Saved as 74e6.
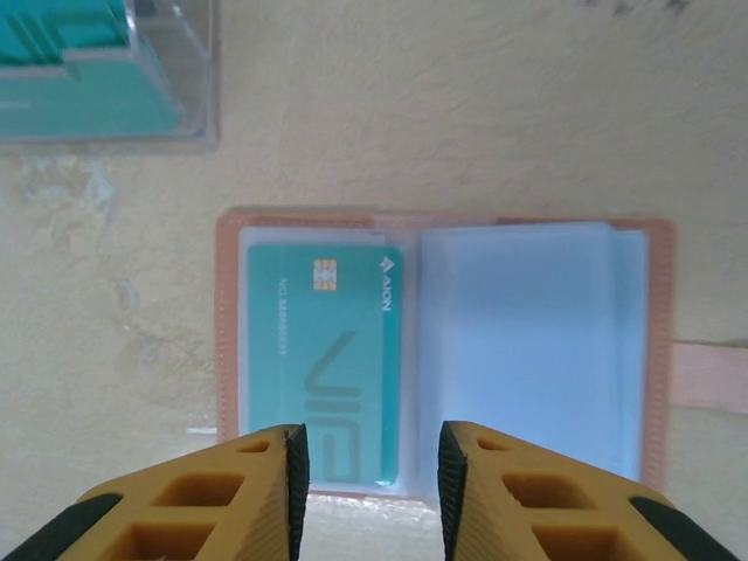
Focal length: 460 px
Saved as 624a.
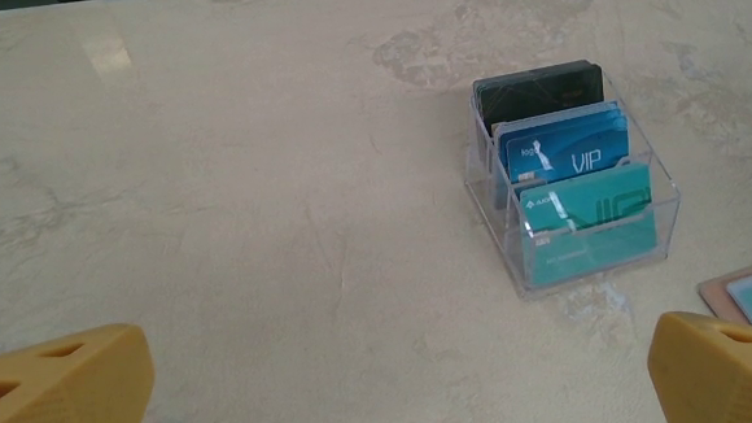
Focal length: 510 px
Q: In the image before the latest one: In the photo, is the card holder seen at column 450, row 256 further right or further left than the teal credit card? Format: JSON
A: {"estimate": "right"}
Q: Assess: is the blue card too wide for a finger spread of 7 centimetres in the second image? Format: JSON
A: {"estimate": false}
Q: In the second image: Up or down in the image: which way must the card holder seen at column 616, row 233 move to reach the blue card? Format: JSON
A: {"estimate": "up"}
